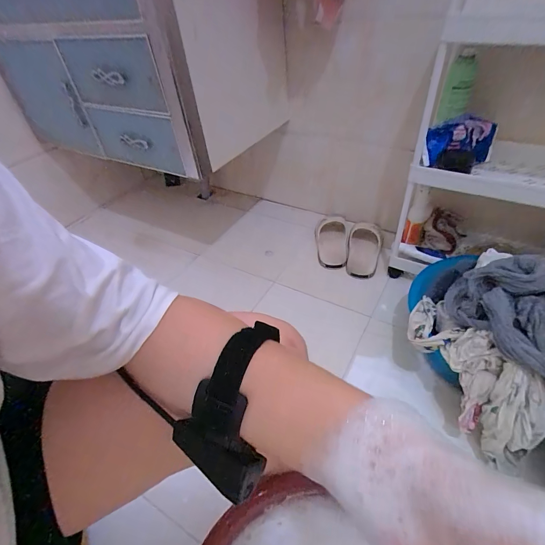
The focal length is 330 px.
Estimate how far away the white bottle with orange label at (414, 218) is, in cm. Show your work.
Edge pixels: (427, 186), (409, 244)
Actual span ≈ 17.0 cm
Apparent span = √((427 − 409)² + (244 − 186)²) = 61 px
Depth = focal length × actual span / apparent span = 330 × 17.0 / 61 = 92.0 cm
